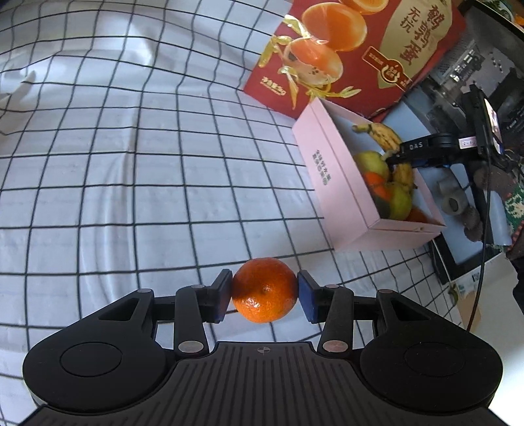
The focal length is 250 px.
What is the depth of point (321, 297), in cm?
9.8
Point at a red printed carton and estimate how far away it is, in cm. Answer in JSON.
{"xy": [360, 49], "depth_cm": 26.1}
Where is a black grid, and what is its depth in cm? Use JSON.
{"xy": [130, 147], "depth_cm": 20.9}
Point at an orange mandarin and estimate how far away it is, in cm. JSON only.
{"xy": [263, 289], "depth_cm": 12.7}
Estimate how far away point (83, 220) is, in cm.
15.5
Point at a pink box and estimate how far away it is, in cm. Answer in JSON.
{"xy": [331, 170], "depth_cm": 26.6}
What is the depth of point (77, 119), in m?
0.194
